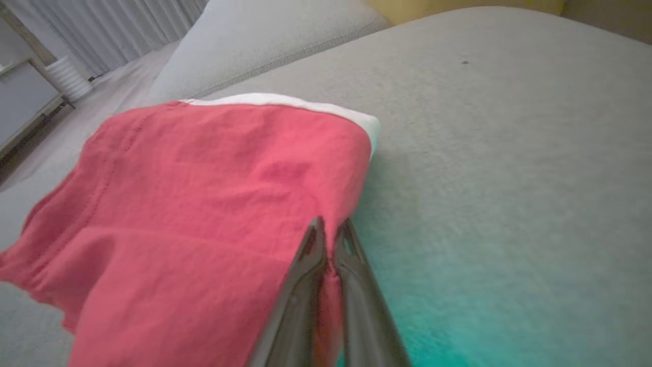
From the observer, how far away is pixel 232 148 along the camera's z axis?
5.47 inches

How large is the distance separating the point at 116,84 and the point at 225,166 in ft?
10.300

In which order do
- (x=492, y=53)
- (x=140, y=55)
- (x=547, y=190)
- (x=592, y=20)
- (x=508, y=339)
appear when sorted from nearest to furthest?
1. (x=508, y=339)
2. (x=547, y=190)
3. (x=492, y=53)
4. (x=592, y=20)
5. (x=140, y=55)

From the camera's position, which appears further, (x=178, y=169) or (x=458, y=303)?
(x=178, y=169)

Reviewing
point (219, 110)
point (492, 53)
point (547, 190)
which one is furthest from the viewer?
point (492, 53)

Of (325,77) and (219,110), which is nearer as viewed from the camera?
(219,110)

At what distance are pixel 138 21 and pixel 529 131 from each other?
398.4 centimetres

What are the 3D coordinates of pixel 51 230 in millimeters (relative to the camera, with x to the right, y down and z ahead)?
(-144, 14, 125)

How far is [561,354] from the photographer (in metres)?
0.082

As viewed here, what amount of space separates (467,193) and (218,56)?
557 millimetres

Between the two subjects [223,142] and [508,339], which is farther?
[223,142]

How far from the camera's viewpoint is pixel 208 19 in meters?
0.824

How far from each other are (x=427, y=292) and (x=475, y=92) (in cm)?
14.9

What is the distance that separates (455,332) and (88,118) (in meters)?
2.675

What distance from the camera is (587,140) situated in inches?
5.05

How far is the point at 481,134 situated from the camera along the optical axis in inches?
5.84

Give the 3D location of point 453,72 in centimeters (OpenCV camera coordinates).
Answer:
(10.2, -10.6, 19.8)

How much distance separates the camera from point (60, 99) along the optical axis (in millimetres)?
2141

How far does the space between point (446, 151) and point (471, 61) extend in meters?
0.114

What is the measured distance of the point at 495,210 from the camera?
118 mm

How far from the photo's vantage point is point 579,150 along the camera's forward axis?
0.126m

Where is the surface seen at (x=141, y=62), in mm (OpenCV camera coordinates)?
(-2016, -1544, 2665)

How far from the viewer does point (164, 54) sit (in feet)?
8.455
